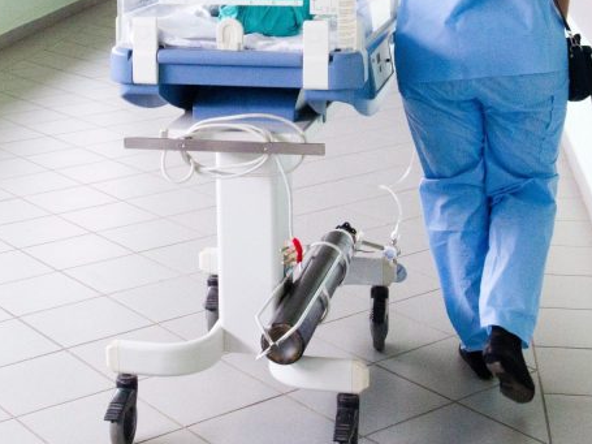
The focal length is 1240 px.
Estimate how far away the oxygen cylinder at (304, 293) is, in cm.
285.0
